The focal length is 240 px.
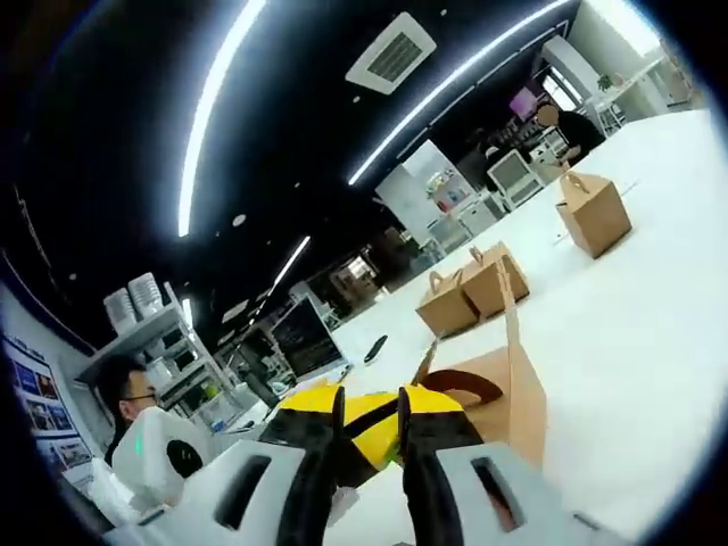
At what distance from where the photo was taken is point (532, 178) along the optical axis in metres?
1.966

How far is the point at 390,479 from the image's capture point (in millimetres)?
197

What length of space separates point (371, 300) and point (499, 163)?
164.75 inches

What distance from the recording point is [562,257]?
32.7 cm

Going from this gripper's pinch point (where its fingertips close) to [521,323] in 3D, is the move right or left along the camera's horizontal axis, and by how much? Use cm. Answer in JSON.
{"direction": "right", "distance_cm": 20.8}

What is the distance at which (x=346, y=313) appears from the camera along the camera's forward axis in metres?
5.725

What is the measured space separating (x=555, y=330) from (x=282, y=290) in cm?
576.8

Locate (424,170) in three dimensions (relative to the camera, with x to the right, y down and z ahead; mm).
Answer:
(952, -1816, 3821)

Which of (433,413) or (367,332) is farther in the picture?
(367,332)

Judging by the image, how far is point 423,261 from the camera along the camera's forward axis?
5.295 metres

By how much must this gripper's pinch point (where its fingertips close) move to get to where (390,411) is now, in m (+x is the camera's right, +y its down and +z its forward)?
(0.001, 0.027, 0.000)

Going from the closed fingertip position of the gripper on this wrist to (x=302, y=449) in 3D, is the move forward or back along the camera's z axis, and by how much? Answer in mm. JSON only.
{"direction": "back", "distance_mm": 69}

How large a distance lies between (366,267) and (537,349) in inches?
209.27

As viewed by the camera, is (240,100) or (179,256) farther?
(179,256)

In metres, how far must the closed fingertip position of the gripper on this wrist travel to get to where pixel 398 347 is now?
0.476

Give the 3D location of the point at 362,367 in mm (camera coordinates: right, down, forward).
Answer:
(-21, 255, 623)

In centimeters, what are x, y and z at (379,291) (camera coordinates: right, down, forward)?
(21.8, 39.6, 557.1)

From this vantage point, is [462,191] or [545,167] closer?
[545,167]

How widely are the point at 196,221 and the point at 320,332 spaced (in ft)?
8.094

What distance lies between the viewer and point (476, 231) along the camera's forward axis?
2.953 meters

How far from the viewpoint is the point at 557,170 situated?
1783 mm

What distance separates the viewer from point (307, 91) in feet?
5.513

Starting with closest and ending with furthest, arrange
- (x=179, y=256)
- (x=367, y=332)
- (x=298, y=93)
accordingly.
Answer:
(x=367, y=332) < (x=298, y=93) < (x=179, y=256)

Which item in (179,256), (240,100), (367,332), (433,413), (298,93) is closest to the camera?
(433,413)

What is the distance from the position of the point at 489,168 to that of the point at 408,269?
3.450 meters

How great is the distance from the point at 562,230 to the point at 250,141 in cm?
241.5

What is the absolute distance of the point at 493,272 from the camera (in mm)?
351
